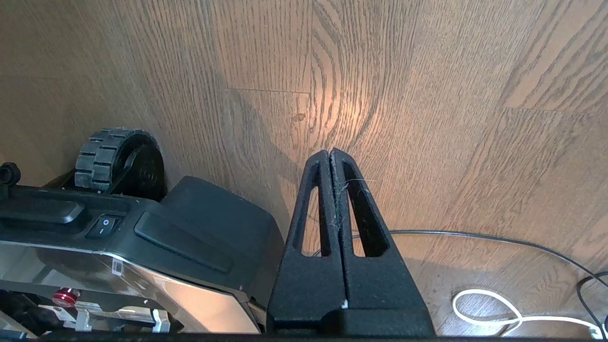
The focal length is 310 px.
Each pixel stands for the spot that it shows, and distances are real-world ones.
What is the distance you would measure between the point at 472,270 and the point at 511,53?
0.447 m

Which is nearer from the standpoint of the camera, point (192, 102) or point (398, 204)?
point (192, 102)

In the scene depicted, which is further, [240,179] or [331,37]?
[240,179]

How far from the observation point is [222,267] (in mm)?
379

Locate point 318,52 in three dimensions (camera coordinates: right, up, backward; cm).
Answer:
(1.7, 15.1, -38.3)

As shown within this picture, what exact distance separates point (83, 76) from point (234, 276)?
36.7 centimetres

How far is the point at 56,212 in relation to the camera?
326 mm

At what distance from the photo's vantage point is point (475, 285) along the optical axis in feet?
2.154

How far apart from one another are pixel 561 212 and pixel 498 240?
105 millimetres

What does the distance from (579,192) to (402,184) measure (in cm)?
27.0

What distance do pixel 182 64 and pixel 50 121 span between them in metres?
0.283

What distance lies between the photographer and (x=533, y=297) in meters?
0.664

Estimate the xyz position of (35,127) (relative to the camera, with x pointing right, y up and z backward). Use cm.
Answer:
(-46.2, 8.0, -52.4)

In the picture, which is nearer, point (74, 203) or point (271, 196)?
point (74, 203)

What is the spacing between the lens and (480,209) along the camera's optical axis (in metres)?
0.512

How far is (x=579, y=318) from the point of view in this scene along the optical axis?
684 millimetres

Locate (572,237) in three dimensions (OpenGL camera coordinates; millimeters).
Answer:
(473, -114, -538)

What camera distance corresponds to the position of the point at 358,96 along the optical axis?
413 millimetres

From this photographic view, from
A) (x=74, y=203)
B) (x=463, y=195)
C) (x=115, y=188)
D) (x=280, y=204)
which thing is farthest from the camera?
(x=280, y=204)

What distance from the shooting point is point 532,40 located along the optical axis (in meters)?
0.343

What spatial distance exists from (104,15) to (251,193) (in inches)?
13.19

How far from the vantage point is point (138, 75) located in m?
0.438

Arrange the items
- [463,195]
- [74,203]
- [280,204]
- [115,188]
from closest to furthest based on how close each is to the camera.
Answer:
1. [74,203]
2. [115,188]
3. [463,195]
4. [280,204]
